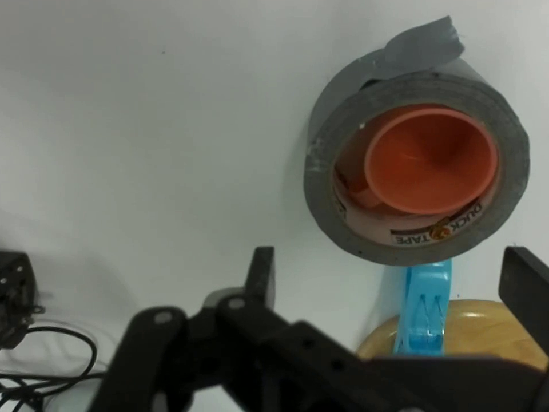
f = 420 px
Where in the image do you see an orange-red cup, and how far from the camera (in centimeters)? Not visible? Then just say "None".
431,160, 20.4 cm
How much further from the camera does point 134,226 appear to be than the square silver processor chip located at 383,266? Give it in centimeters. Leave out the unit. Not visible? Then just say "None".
None
farther from camera: point 383,170 or point 334,376?
point 383,170
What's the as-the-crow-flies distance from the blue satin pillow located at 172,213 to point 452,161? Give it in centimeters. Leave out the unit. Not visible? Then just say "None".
None
How far into the scene is point 508,282, counting from the camera? Give it in centimeters. Leave out the unit.
14.7
